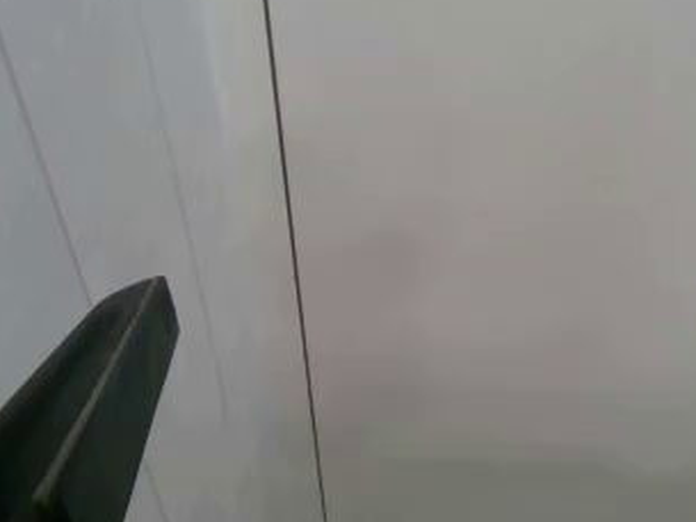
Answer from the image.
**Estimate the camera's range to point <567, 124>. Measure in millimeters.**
536 mm

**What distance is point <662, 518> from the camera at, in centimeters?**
77.9 cm

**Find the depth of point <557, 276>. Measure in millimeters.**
621 mm

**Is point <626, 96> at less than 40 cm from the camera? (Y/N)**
N

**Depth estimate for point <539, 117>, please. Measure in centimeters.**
53.7 cm

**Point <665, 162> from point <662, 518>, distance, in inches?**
17.4 in

